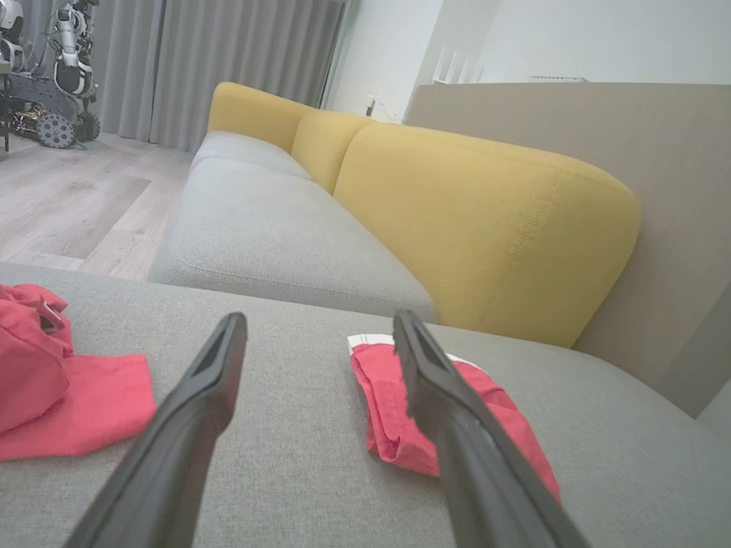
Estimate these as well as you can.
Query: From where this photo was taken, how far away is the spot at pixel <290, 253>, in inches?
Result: about 27.5 inches
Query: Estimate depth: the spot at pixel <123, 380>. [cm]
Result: about 24.7 centimetres
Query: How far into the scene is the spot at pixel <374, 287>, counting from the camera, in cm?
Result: about 72.9 centimetres
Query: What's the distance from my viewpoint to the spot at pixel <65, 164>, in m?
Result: about 1.869 metres
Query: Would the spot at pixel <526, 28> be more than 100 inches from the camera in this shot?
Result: no
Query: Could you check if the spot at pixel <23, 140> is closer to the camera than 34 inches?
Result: no
